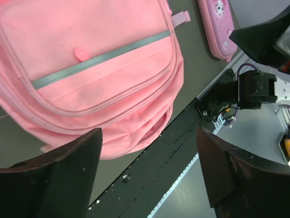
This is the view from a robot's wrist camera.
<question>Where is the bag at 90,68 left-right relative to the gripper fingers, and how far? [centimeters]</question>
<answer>7.3 centimeters to the left</answer>
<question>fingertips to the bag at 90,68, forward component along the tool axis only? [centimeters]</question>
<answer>Approximately 10.1 centimeters</answer>
